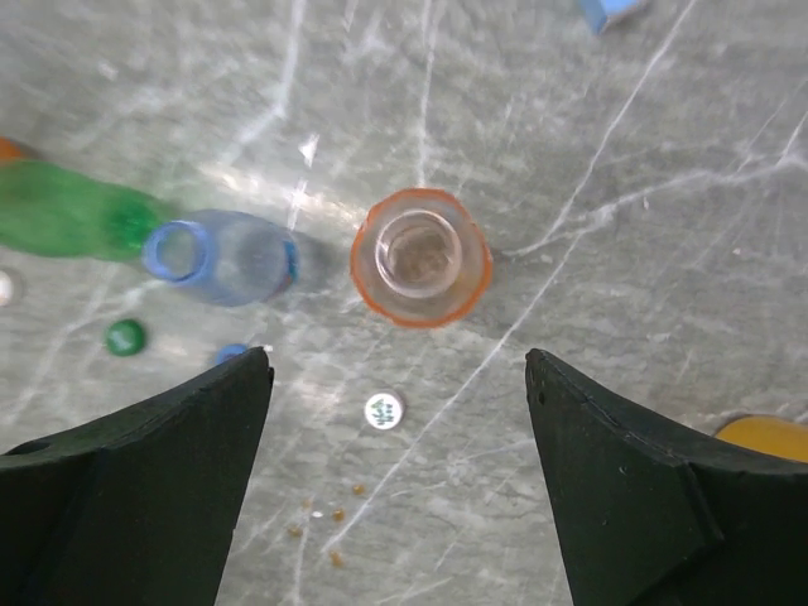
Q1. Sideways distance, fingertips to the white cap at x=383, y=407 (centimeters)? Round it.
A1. left: 2

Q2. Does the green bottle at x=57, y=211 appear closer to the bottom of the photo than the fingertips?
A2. no

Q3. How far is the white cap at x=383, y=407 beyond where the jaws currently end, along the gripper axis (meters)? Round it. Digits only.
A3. 0.10

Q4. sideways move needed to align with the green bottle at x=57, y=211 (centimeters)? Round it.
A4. left: 21

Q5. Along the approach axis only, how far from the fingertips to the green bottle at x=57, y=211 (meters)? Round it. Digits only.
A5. 0.15

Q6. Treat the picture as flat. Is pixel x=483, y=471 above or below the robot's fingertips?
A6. below

